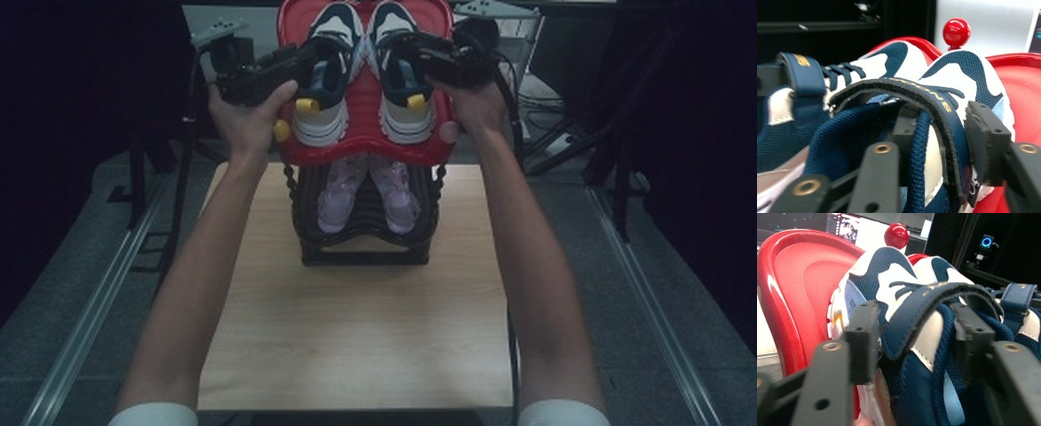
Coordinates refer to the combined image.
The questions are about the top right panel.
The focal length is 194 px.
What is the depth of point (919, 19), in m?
1.455
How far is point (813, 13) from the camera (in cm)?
98.8
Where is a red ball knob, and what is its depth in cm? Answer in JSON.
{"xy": [956, 30], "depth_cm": 21.1}
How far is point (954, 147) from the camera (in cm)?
8.1
